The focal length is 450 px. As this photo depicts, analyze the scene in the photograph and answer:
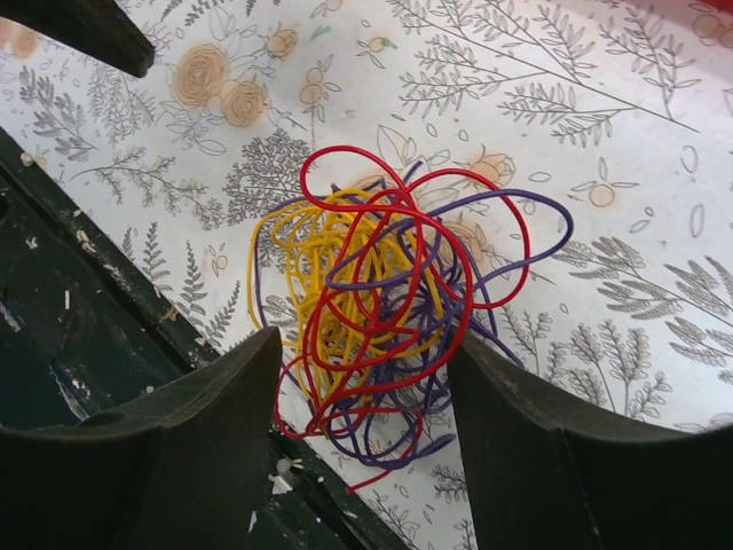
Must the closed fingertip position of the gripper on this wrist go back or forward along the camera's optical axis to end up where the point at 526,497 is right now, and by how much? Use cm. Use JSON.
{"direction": "back", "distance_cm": 7.5}

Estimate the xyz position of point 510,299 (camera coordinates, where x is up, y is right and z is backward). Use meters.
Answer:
(-0.008, 0.060, -0.189)

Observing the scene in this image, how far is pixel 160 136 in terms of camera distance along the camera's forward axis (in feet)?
0.891

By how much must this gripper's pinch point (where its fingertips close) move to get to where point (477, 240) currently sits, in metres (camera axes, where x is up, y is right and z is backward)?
(0.037, 0.050, -0.049)

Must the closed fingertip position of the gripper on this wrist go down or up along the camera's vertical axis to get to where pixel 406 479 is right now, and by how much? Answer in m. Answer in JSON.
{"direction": "down", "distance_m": 0.069}

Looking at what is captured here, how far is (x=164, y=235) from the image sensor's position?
0.261 meters

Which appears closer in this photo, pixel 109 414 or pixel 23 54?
pixel 109 414

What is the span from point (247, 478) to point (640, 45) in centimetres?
21.7

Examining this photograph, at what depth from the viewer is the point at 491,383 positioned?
9.5 centimetres

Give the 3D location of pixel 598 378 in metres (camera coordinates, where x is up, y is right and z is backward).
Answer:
(-0.039, 0.091, -0.176)

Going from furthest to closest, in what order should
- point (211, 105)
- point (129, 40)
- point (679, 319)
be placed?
1. point (211, 105)
2. point (679, 319)
3. point (129, 40)

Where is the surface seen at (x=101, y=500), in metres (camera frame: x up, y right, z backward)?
(-0.027, -0.032, -0.054)

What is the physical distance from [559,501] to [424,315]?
12.6cm

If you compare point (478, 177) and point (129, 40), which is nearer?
point (129, 40)

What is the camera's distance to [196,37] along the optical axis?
272mm

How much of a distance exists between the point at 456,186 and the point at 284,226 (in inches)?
3.53

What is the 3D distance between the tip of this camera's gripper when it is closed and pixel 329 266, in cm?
7.3

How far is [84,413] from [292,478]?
0.139 meters

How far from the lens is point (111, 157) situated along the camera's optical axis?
28.4cm

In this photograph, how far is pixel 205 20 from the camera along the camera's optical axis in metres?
0.271

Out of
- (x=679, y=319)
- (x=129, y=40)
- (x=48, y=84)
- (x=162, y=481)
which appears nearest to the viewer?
(x=162, y=481)

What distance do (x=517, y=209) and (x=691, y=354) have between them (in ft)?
0.281

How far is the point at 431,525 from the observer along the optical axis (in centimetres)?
19.1

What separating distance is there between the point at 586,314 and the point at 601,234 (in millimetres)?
33

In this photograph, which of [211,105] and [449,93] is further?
[211,105]

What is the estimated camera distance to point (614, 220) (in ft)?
0.592

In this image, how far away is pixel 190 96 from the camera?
0.877ft
